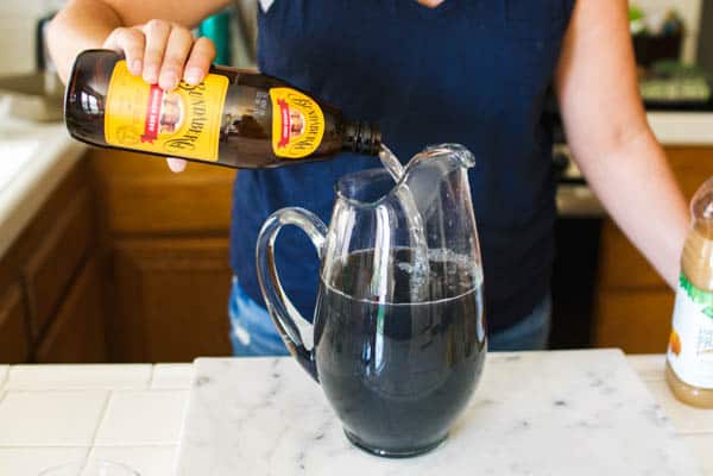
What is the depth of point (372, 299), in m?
0.589
